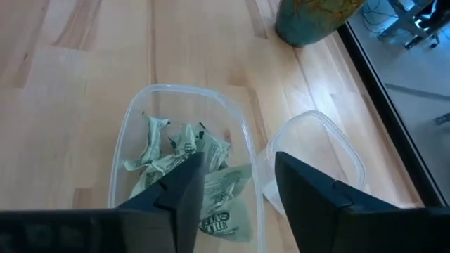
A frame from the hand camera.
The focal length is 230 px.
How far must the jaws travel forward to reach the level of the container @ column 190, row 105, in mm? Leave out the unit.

128

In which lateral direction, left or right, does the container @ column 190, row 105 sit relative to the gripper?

left

